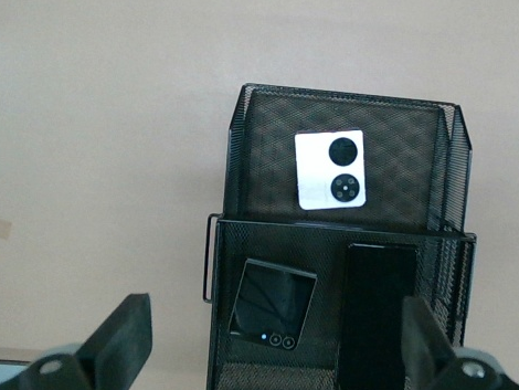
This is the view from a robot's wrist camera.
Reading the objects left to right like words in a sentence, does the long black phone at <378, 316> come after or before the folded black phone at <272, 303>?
After
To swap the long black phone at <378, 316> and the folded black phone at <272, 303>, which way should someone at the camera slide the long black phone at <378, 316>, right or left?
Left
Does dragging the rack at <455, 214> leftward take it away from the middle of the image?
No
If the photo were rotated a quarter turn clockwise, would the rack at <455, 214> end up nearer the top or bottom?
Bottom
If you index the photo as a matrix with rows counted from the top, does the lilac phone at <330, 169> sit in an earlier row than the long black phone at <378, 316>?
Yes
